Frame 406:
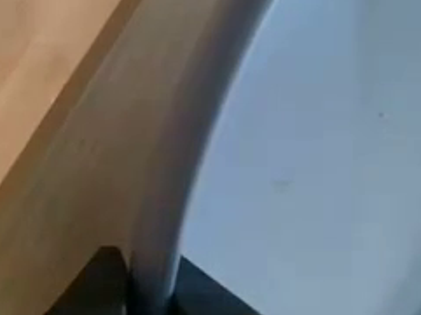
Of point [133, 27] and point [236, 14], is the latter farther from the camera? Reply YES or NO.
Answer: NO
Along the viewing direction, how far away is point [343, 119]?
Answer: 142 mm
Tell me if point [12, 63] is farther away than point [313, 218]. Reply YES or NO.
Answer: YES
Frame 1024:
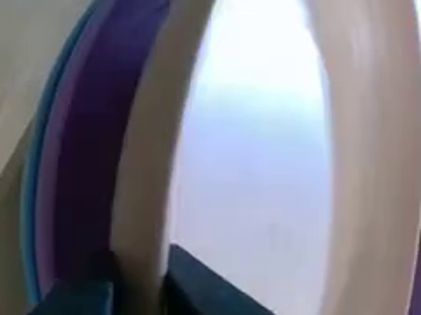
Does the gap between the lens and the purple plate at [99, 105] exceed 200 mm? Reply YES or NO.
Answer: NO
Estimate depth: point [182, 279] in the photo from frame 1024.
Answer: 89 mm
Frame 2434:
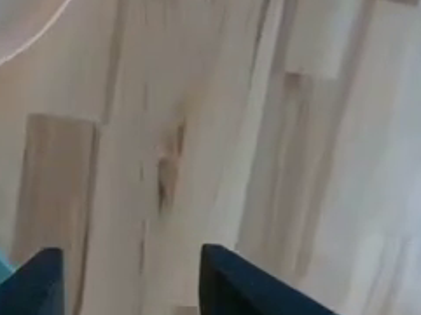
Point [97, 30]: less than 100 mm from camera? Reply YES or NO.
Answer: NO
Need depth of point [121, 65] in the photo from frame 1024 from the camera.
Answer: 151 mm
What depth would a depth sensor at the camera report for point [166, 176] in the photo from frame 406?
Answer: 86 mm
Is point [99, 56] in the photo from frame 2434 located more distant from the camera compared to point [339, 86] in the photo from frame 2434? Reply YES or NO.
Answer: NO
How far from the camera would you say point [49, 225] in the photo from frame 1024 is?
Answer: 133 mm
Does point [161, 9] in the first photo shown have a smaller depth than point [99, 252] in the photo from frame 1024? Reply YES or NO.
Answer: NO
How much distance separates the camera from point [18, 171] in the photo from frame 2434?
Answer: 283 mm
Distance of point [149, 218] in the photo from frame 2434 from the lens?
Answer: 321 mm
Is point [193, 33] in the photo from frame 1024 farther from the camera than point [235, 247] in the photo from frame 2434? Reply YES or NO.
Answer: NO
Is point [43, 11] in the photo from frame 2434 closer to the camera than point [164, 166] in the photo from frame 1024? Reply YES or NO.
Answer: NO
